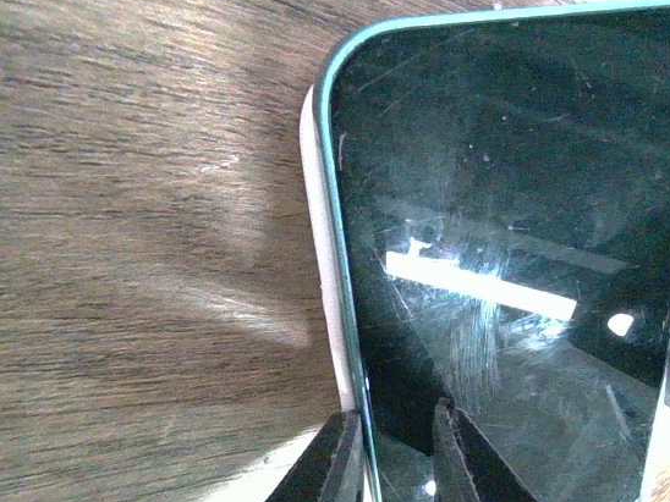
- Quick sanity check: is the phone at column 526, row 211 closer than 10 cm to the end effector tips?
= yes
